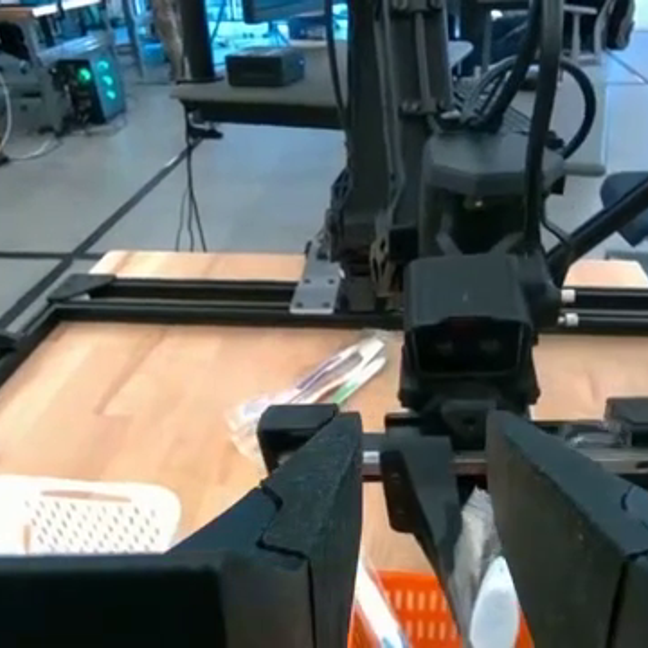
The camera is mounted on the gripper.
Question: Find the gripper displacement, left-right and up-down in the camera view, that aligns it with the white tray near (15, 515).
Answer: 24.5 cm left, 19.2 cm down

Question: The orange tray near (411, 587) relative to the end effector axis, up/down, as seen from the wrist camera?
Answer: 20.5 cm down

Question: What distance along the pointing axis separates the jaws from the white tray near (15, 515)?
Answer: 22.2 cm

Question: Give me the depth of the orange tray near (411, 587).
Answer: 34.3 cm

